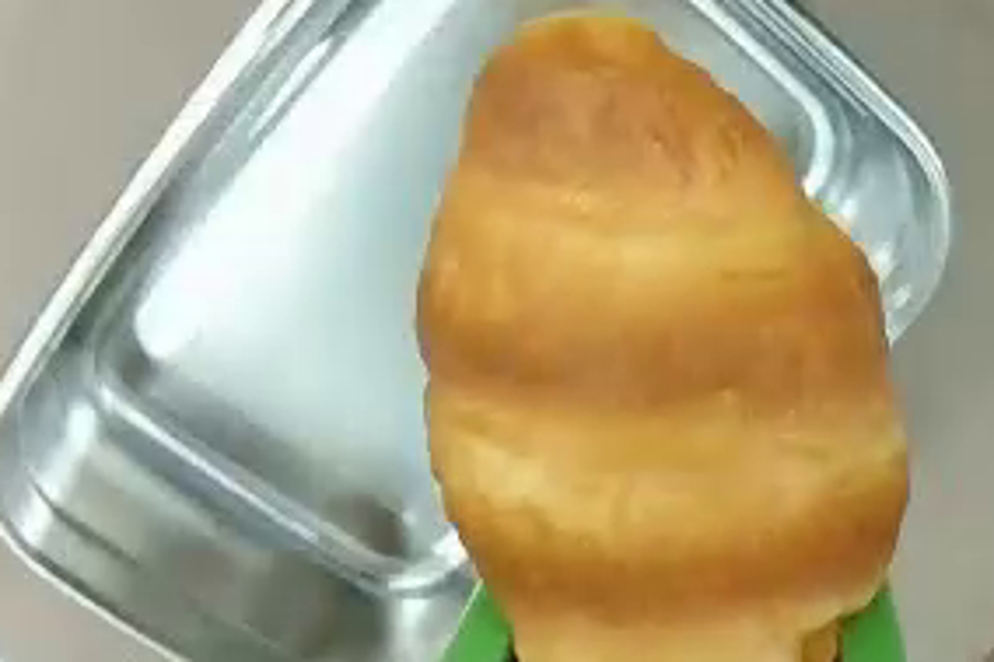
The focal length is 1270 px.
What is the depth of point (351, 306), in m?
0.28
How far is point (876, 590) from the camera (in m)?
0.12
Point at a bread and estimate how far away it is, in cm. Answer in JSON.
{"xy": [663, 422], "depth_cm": 11.2}
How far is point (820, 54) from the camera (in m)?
0.21
